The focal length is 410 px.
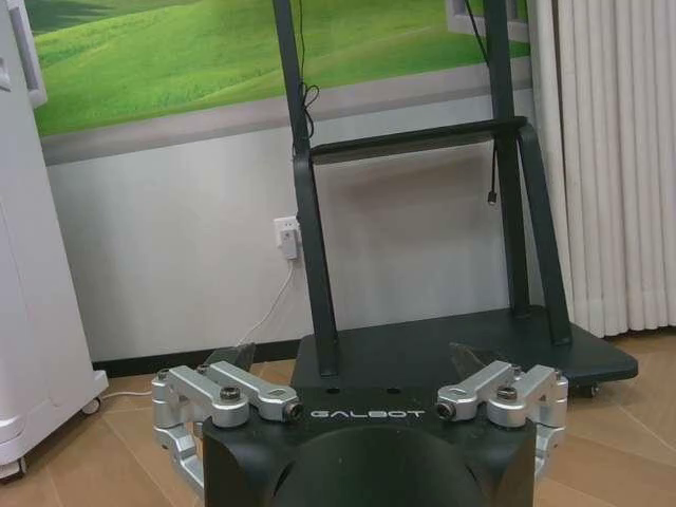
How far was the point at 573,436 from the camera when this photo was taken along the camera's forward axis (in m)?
0.726

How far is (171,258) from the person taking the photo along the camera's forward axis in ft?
4.152

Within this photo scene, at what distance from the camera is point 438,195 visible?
3.910 feet

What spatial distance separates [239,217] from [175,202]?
0.645ft

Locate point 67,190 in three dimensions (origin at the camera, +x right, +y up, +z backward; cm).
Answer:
(-80.7, 20.0, -124.7)

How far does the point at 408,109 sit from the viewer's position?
1162 millimetres

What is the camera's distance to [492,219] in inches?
47.03

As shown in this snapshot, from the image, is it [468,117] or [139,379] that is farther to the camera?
[139,379]

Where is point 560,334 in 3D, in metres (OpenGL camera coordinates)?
(0.502, -0.172, -0.908)

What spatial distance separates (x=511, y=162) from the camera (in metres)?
1.055

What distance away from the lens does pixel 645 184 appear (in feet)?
3.315

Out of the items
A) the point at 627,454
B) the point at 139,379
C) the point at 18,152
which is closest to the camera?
the point at 627,454

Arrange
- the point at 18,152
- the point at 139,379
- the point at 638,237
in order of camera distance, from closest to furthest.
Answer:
the point at 18,152
the point at 638,237
the point at 139,379

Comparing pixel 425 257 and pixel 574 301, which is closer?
pixel 574 301

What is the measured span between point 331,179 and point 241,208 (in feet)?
0.920

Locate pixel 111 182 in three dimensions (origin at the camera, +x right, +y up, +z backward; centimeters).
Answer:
(-66.6, 22.4, -123.8)

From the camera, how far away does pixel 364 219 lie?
3.982ft

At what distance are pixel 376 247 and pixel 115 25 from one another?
3.213 ft

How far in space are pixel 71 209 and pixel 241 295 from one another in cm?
58.1

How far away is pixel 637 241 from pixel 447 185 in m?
0.493

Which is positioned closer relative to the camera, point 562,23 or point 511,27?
point 562,23

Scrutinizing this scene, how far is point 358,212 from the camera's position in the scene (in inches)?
47.72

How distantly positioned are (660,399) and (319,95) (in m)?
1.069
